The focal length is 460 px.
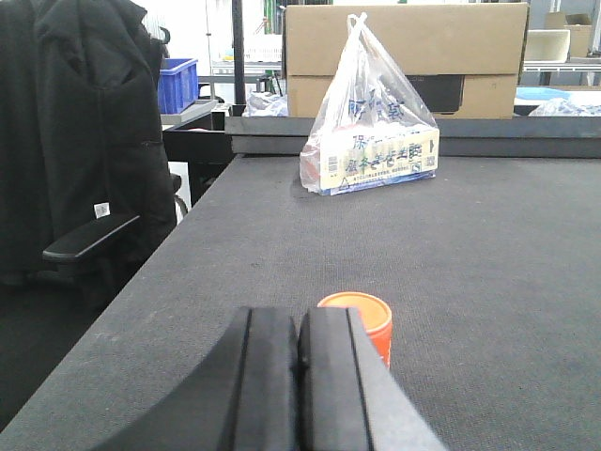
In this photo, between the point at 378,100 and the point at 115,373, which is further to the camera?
the point at 378,100

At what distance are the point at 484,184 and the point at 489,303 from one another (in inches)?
14.26

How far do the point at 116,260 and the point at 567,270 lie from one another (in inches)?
29.74

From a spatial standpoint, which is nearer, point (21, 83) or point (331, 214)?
point (331, 214)

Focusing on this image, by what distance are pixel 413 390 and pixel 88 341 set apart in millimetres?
257

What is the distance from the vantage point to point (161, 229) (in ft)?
3.33

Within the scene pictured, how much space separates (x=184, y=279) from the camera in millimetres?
476

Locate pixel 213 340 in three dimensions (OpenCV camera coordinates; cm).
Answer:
(-6.2, 11.0, 37.7)

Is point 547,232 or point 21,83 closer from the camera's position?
point 547,232

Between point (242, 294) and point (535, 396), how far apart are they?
9.88 inches

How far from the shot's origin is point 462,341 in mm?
370

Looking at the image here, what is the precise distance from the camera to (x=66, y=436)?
11.43 inches

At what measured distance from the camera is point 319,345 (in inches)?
3.59

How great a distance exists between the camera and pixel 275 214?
644 mm

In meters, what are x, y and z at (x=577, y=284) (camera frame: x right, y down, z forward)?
(0.276, 0.076, 0.449)

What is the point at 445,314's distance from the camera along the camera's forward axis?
40.7cm

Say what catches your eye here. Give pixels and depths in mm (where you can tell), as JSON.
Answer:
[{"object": "jacket", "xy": [84, 141], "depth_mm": 930}, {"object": "cylindrical capacitor", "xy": [368, 315]}]

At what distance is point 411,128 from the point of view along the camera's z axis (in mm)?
748
